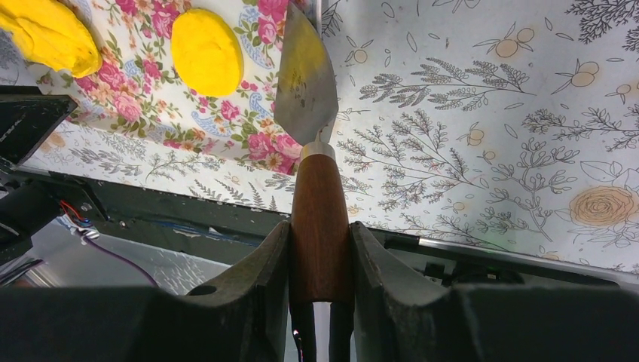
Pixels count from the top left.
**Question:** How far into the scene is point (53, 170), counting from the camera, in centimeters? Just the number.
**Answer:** 45.6

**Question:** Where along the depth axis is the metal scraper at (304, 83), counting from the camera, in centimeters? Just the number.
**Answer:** 20.0

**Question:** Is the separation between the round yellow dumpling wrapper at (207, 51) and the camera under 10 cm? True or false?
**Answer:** False.

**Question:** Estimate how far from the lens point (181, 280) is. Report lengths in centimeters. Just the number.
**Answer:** 54.6

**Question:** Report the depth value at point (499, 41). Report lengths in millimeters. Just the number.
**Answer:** 191

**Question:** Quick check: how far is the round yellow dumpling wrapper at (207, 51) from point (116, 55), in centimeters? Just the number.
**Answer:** 10.4

